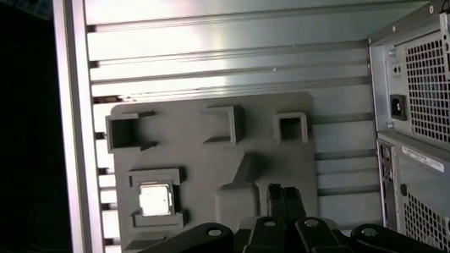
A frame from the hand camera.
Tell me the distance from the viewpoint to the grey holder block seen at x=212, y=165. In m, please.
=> ~0.362 m
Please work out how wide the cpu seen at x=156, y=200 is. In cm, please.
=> ~3.6 cm
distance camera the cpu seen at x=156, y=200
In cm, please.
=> ~35.1 cm
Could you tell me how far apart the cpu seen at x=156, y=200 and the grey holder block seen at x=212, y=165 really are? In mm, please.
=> ~68 mm
